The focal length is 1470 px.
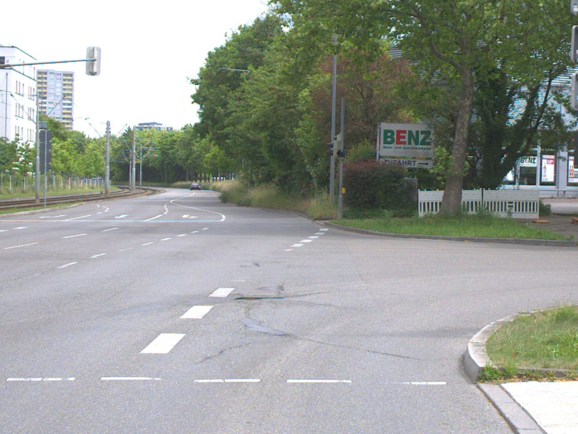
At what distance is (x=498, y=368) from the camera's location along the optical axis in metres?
11.0

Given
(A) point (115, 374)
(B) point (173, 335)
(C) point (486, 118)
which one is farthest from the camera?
(C) point (486, 118)

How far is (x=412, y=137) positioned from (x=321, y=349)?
4220 centimetres

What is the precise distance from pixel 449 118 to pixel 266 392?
4495 cm

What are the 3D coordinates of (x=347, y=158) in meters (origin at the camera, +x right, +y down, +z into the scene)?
(2.03, -2.03, 51.37)

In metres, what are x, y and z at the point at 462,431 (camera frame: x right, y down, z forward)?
(1.08, 1.33, 9.16)

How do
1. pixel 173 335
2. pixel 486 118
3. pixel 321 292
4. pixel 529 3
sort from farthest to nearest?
pixel 486 118
pixel 529 3
pixel 321 292
pixel 173 335

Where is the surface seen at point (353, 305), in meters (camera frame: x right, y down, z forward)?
(0.79, 1.07, 17.83)

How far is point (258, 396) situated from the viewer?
10.5 meters

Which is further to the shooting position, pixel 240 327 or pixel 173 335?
pixel 240 327

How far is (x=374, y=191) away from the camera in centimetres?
5346

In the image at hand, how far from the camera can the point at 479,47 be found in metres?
46.7

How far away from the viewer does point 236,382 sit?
11.3m

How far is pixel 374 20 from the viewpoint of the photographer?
165ft

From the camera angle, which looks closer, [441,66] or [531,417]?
[531,417]

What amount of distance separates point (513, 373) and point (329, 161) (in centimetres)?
5179

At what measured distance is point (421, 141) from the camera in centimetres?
5515

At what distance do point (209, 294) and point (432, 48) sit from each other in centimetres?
3027

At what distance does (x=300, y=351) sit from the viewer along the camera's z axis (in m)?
13.2

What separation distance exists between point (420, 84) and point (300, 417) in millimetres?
40130

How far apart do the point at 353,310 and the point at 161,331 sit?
3610 mm

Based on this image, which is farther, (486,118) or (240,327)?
(486,118)

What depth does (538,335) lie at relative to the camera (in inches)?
521
